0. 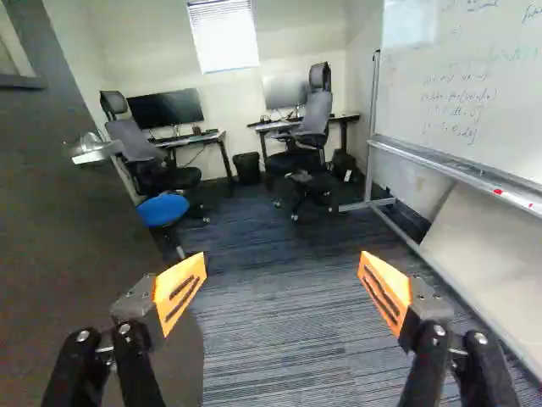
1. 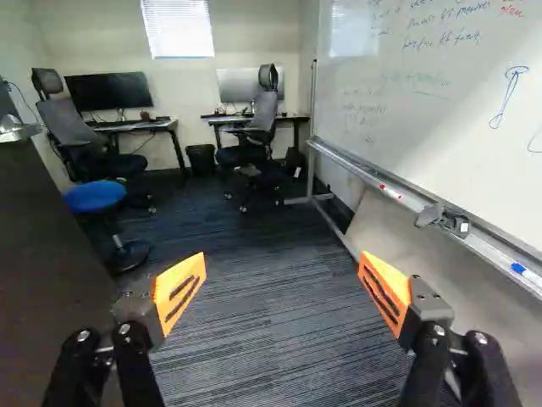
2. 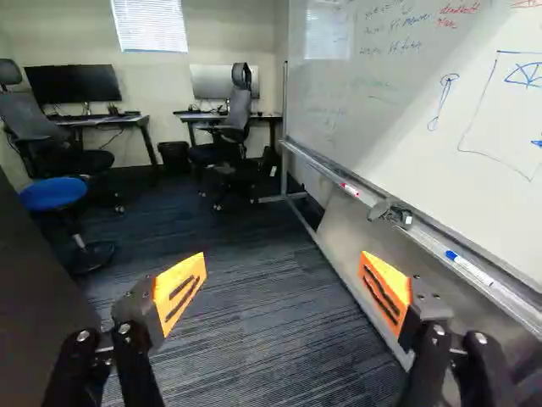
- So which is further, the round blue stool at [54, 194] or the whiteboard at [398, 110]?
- the round blue stool
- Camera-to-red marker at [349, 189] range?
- 3 feet
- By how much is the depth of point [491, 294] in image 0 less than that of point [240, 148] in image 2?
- 3 feet
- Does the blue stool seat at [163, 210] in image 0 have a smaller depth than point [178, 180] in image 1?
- yes
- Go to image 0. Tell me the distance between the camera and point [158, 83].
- 8 feet
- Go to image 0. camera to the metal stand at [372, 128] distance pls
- 5 feet
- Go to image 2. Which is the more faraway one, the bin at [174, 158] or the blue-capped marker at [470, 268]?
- the bin
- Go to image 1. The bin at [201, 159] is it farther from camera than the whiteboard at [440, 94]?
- yes
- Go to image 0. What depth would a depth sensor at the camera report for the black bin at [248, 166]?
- 9 feet
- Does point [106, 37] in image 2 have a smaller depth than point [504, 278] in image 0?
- no
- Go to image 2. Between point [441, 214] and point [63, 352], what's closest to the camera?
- point [63, 352]
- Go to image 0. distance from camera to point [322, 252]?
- 5 feet
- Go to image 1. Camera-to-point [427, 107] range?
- 2 feet
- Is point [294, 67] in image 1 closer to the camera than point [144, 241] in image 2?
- no
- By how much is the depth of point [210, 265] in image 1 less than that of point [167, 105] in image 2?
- 4 feet
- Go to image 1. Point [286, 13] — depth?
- 8 feet
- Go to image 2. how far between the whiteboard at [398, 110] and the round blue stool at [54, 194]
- 5 feet
